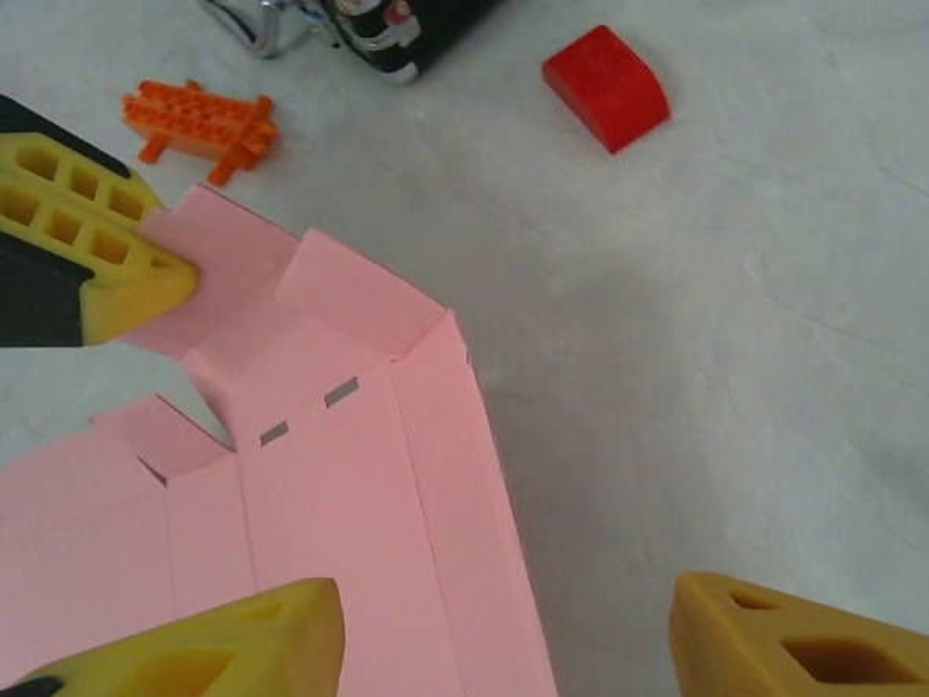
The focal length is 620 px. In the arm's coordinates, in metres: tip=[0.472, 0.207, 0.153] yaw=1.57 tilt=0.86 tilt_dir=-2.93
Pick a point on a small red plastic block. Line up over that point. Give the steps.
Small red plastic block: pixel (598, 74)
Where the gripper would land: (597, 618)
Error right in the image ≈ 0.018 m
Error up in the image ≈ 0.226 m
Image right, in the arm's axes = (cos(yaw), sin(yaw)) = (cos(1.57), sin(1.57)) = (0.001, 1.000)
Image up, in the arm's axes = (-sin(yaw), cos(yaw)) = (-1.000, 0.001)
Move = error right × image right + error up × image up = 0.018 × (0.001, 1.000) + 0.226 × (-1.000, 0.001) = (-0.226, 0.018) m
Goal = tip + move = (0.472, 0.207) + (-0.226, 0.018) = (0.246, 0.225) m
Length of the move = √((-0.226)² + 0.018²) = 0.227 m
Lined up to begin with (within 0.02 m)? 0.227 ≥ 0.02, so no
